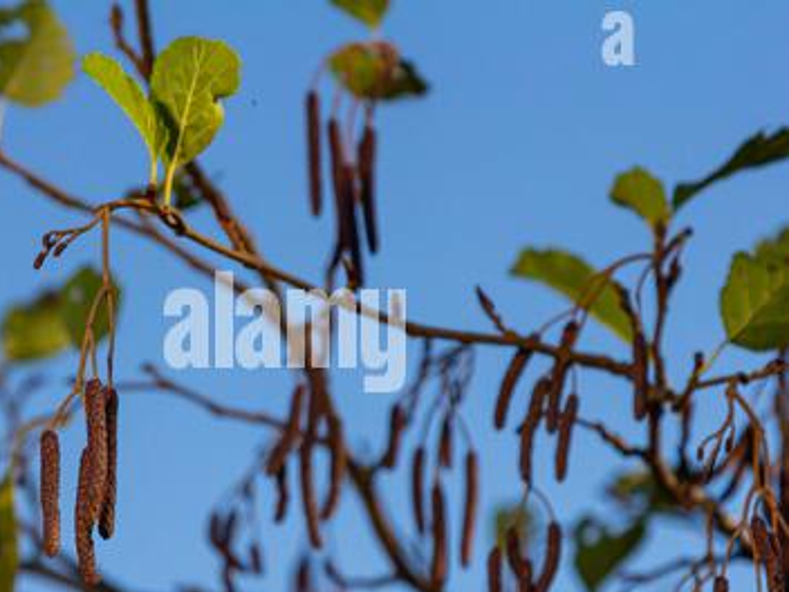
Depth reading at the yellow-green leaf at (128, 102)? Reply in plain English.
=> The camera is separated from the yellow-green leaf at (128, 102) by 19.6 inches.
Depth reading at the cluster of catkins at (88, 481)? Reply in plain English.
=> The camera is separated from the cluster of catkins at (88, 481) by 17.6 inches.
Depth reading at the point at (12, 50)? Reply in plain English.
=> The camera is separated from the point at (12, 50) by 26.6 inches.
